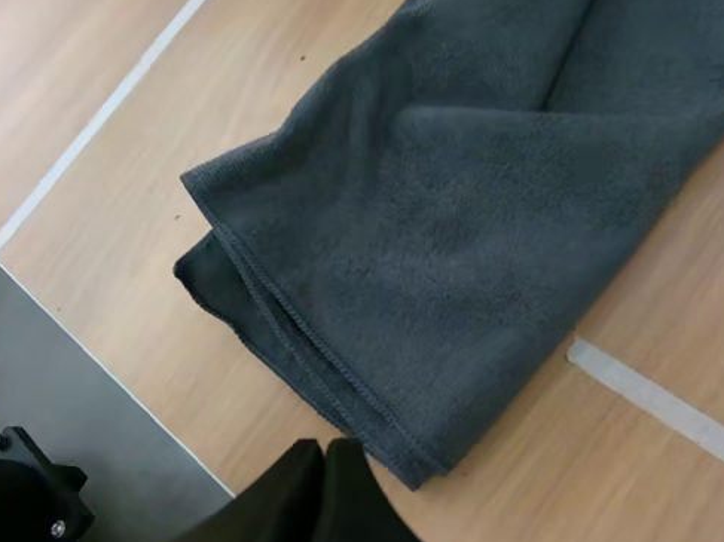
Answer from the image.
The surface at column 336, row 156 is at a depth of eleven inches.
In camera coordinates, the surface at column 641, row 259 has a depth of ten inches.
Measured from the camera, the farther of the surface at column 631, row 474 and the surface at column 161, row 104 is the surface at column 161, row 104.
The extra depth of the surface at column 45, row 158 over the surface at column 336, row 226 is four inches.
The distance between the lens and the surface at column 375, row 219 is eleven inches.
